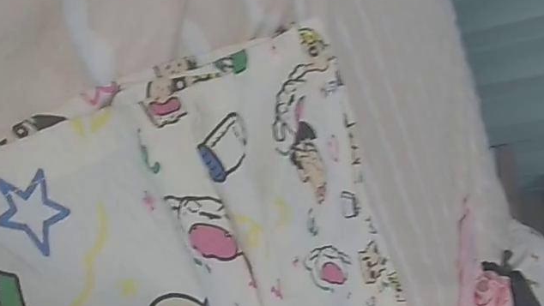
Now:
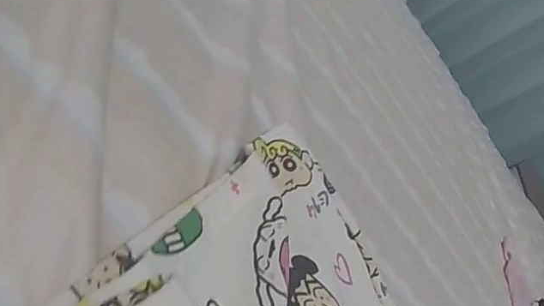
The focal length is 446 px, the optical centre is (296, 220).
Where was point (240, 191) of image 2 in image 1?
[277, 52]
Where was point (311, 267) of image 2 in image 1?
[312, 134]
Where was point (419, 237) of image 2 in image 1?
[395, 157]
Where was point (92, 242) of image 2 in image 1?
[170, 46]
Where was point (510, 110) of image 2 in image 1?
[506, 92]
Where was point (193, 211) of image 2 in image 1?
[242, 51]
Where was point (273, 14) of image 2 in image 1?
out of view
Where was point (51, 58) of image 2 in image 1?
out of view
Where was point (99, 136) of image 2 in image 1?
out of view
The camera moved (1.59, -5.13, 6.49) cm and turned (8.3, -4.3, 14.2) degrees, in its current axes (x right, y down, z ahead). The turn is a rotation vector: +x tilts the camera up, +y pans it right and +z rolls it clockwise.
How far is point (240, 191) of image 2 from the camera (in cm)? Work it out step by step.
Same point in image 1: (277, 52)
Lens distortion: too large to triangulate
Depth by eye ≈ 23.5 cm
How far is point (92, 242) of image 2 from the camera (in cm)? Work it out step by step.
Same point in image 1: (170, 46)
Lens distortion: too large to triangulate
Depth by eye ≈ 16.6 cm
